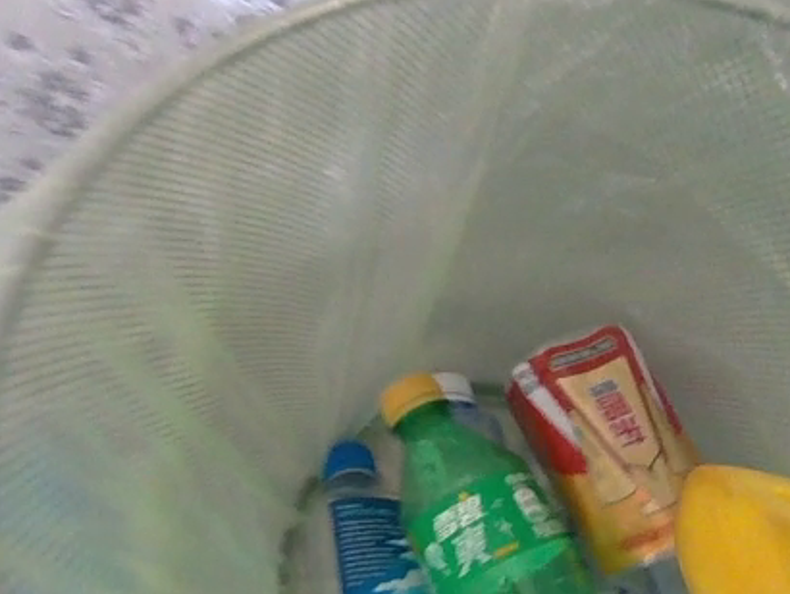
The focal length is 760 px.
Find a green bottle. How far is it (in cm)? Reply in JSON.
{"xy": [500, 552], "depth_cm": 30.0}
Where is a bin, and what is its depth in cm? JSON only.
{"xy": [162, 342], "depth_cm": 25.8}
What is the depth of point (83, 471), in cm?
20.5
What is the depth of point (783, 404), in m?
0.270
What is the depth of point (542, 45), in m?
0.255
